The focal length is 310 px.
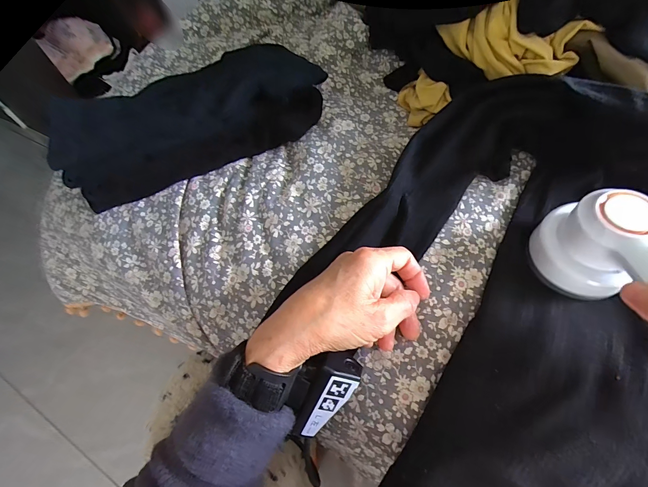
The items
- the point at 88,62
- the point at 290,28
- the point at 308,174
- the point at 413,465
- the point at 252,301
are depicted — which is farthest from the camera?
the point at 88,62

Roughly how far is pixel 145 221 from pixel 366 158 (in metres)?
0.258

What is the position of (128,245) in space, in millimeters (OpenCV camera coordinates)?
(-221, 2, 355)

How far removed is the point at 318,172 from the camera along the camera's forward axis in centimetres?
33.7

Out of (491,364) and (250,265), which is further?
(250,265)

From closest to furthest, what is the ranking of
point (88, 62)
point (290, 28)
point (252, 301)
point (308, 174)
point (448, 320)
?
point (448, 320) < point (252, 301) < point (308, 174) < point (290, 28) < point (88, 62)

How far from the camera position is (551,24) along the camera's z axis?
27.9 centimetres

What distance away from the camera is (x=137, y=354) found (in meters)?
0.855

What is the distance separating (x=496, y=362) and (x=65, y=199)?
51.2 cm

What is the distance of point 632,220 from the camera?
218mm

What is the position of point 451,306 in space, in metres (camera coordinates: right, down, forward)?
(0.108, 0.053, 0.268)

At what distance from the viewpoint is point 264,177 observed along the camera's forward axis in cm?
35.0

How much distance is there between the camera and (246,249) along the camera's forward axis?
1.049 feet

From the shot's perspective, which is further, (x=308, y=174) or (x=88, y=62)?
(x=88, y=62)

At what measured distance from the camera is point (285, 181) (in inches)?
13.72

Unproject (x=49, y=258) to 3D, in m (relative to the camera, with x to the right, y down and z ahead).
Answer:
(-0.404, 0.022, 0.461)

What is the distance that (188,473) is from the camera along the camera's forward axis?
0.209m

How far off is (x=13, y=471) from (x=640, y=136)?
1.373 m

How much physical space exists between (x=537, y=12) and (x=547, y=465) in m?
0.364

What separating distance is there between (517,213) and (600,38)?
0.526ft

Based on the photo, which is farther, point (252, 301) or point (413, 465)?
point (252, 301)

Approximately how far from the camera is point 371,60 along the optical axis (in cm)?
45.2
